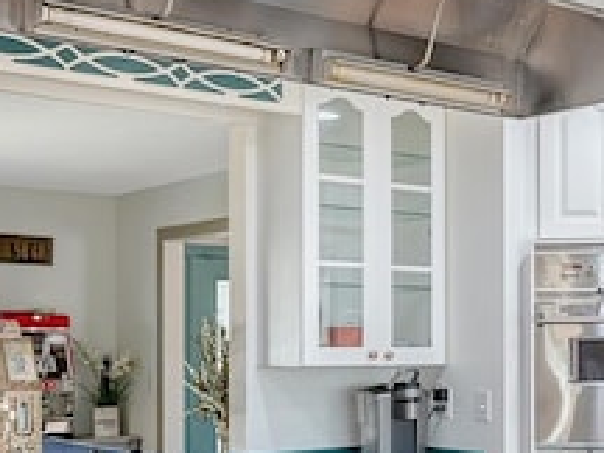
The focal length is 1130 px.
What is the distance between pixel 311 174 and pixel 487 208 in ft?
2.11

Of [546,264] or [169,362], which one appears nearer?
[546,264]

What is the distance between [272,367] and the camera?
412 cm

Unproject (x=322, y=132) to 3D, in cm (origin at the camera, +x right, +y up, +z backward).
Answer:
(8, 33, -408)

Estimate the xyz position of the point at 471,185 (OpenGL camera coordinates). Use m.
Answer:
(0.63, 0.15, -4.14)

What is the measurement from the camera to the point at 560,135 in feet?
13.0

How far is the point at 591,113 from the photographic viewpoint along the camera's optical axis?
3957mm

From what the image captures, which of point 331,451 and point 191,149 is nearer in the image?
point 331,451

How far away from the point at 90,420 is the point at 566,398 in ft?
15.1

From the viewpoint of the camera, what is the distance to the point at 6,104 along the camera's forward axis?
5225 mm

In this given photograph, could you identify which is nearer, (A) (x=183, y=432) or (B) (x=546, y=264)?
(B) (x=546, y=264)

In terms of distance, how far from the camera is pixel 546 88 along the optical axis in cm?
219

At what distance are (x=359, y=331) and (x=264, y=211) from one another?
1.88 ft

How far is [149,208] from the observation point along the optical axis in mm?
7711

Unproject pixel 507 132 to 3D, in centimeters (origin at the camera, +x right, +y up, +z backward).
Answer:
(73, 33, -400)

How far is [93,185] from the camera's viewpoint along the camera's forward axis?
7669mm

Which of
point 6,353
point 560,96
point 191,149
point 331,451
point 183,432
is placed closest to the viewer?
point 560,96

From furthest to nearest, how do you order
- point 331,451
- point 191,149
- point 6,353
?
point 191,149 > point 331,451 > point 6,353

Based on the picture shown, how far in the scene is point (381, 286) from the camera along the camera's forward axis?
4.10 m

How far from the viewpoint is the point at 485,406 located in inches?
157

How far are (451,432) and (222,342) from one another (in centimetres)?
250

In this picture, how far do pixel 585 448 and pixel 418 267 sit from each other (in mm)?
921

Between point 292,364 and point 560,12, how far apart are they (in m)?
2.26
